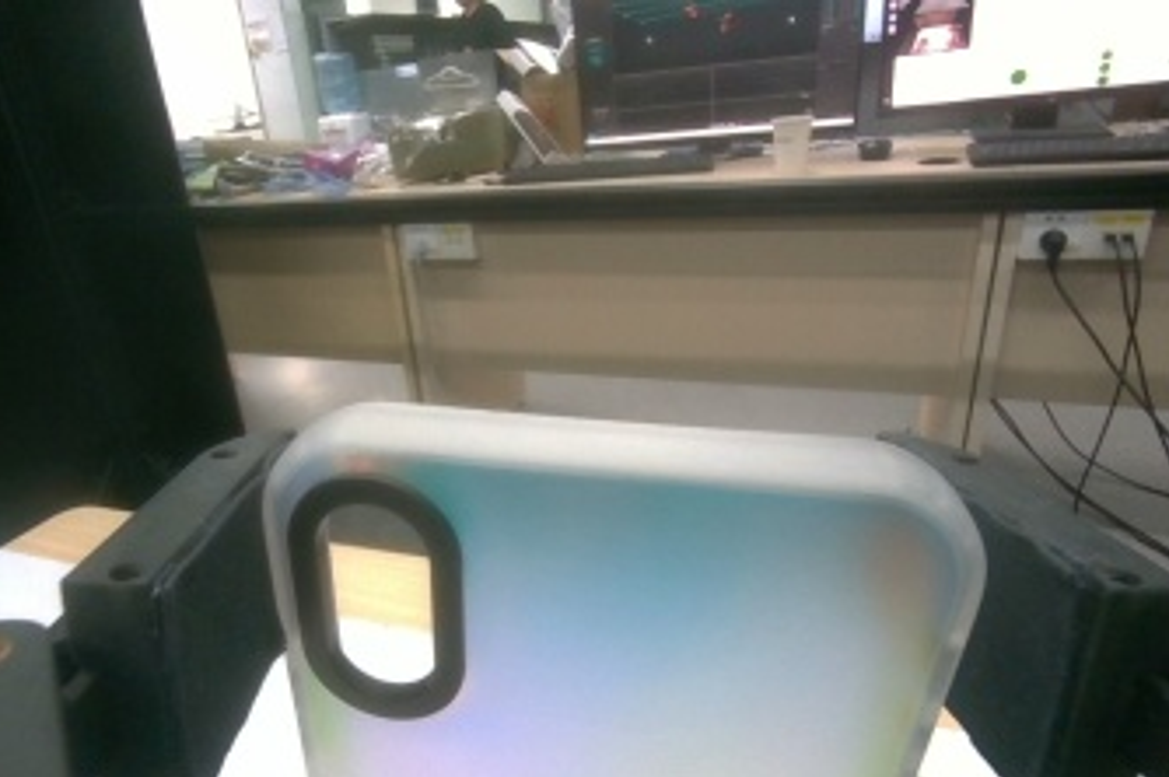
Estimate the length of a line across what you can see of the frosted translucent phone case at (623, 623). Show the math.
Physical span ≈ 7.1 cm
Endpoints: (285, 623), (967, 623)
Apparent span = 967 - 285 = 682 px
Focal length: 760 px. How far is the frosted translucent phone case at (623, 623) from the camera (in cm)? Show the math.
Depth = focal length · physical span / apparent span = 760 · 7.1 / 682 = 7.9 cm
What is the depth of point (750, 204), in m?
1.361
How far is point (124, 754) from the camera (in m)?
0.074
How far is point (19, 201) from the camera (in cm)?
132.8
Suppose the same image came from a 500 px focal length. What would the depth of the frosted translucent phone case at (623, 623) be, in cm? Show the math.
Depth = focal length · physical span / apparent span = 500 · 7.1 / 682 = 5.2 cm
